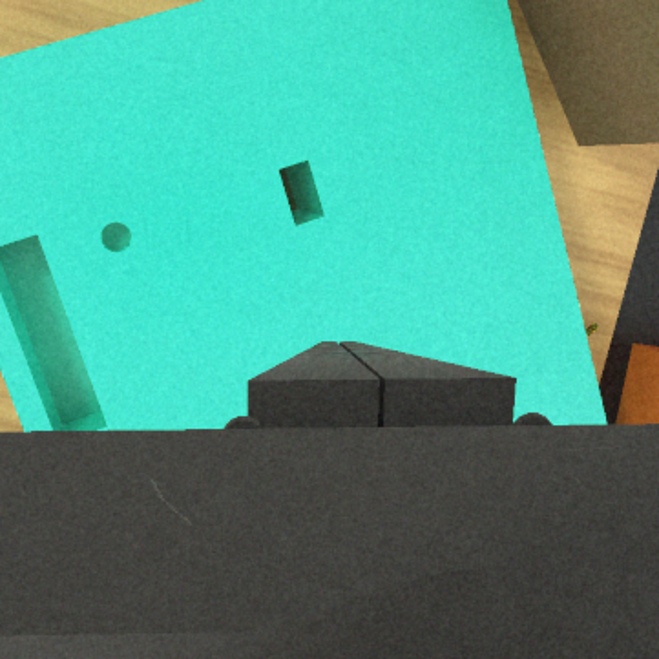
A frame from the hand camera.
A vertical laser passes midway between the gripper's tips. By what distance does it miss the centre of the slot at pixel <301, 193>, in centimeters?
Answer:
3.1 cm.
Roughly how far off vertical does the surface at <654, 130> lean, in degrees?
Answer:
0°.
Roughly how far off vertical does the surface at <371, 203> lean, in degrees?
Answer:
90°.
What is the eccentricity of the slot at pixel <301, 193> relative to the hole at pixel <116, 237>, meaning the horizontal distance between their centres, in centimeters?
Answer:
5.6 cm.
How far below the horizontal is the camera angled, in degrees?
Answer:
70°.
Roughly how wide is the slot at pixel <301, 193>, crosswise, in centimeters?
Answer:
0.9 cm.
